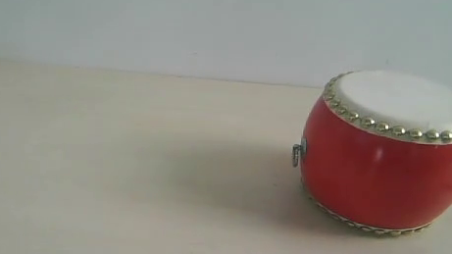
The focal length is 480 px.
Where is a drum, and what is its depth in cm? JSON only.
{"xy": [384, 155], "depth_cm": 36.4}
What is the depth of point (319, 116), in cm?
41.1
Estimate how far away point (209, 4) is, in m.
0.616
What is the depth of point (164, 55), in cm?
66.1
